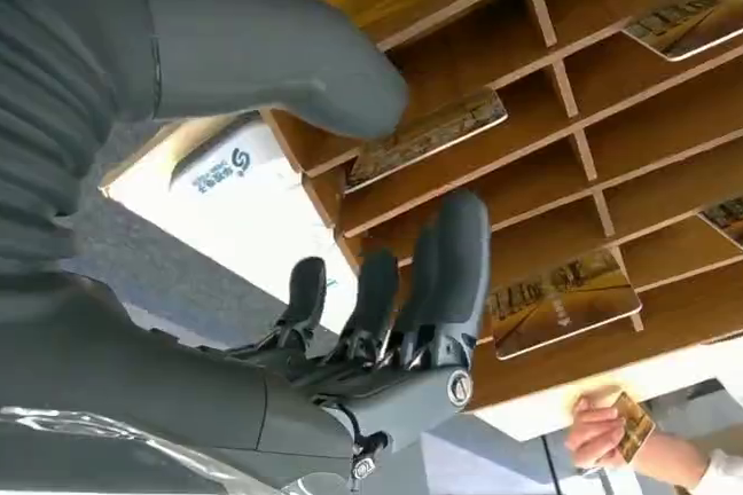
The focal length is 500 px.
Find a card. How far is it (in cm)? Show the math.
Pixel: (572, 298)
Endpoints: (492, 325), (626, 277)
Apparent span = sqrt((626 - 492)^2 + (325 - 277)^2) = 142 px
Real span: about 5.0 cm
Depth = focal length * real span / apparent span = 500 * 5.0 / 142 = 17.6 cm
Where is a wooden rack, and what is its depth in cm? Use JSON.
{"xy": [636, 136], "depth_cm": 18.1}
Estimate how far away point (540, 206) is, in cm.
18.2
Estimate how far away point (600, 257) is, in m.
0.19
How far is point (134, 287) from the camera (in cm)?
135.3
